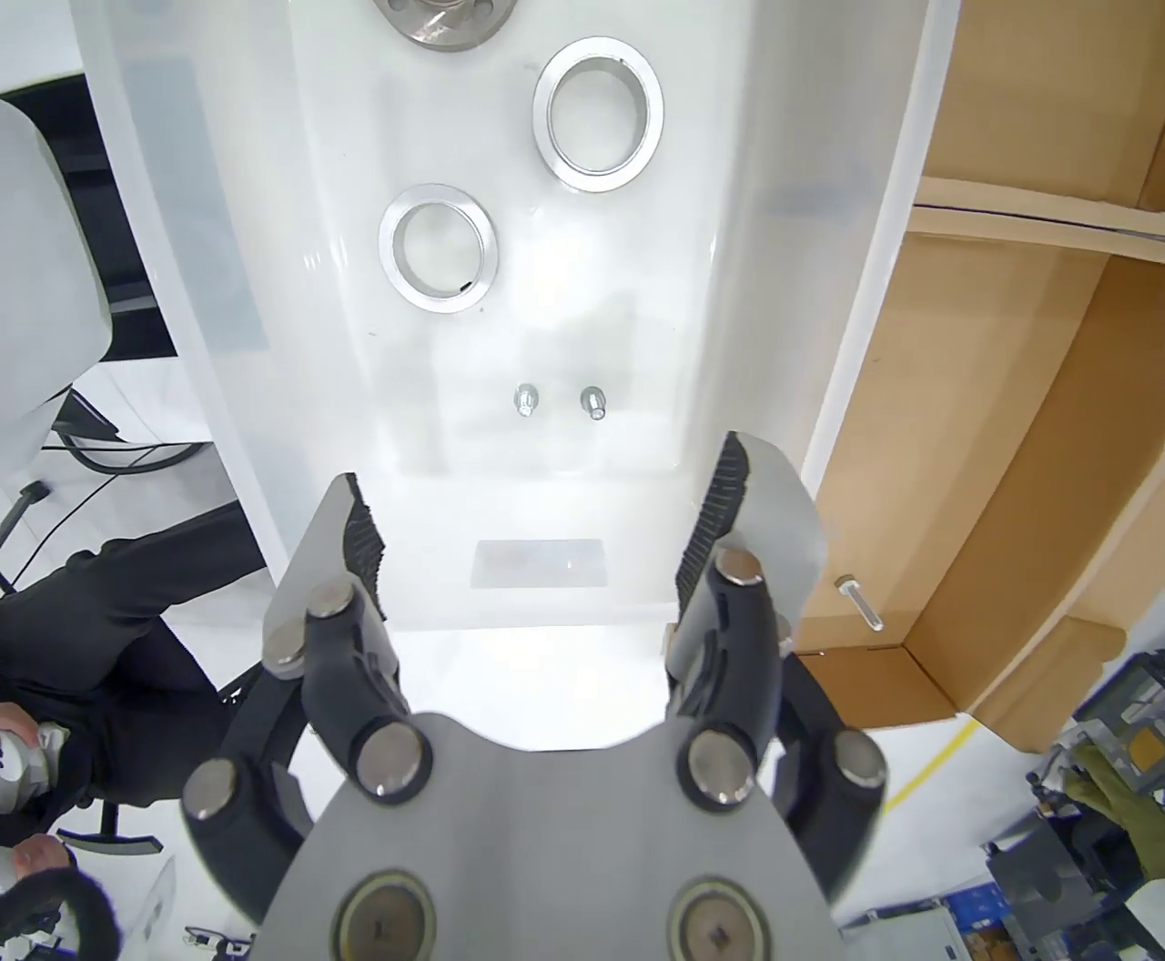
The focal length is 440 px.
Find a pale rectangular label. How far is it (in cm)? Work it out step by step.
Pixel: (541, 564)
Endpoints: (472, 564), (604, 563)
Size in pixels = sqrt((604 - 472)^2 + (564 - 563)^2) = 132 px
True size ≈ 6.0 cm
Depth = focal length * true size / size in pixels = 440 * 6.0 / 132 = 20.0 cm
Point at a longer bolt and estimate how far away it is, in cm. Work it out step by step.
Pixel: (859, 602)
Endpoints: (840, 576), (882, 629)
Size in pixels = sqrt((882 - 840)^2 + (629 - 576)^2) = 68 px
True size ≈ 4.3 cm
Depth = focal length * true size / size in pixels = 440 * 4.3 / 68 = 27.8 cm
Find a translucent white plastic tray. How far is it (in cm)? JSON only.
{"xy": [801, 227], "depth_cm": 14.5}
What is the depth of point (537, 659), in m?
0.346
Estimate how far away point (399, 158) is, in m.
0.175
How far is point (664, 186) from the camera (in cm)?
18.1
